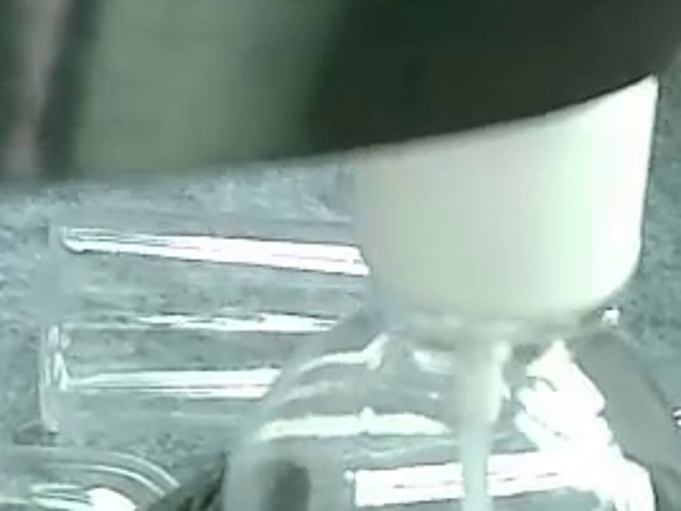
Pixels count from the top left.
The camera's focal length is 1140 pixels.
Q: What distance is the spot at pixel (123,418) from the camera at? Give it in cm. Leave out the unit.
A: 22.6
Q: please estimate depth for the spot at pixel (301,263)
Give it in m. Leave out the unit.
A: 0.264
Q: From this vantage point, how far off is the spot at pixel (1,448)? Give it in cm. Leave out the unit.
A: 21.7
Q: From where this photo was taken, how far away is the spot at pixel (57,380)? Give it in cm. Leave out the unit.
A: 23.0
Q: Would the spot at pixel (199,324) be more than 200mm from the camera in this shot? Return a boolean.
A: true
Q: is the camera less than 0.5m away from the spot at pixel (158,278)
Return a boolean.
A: true
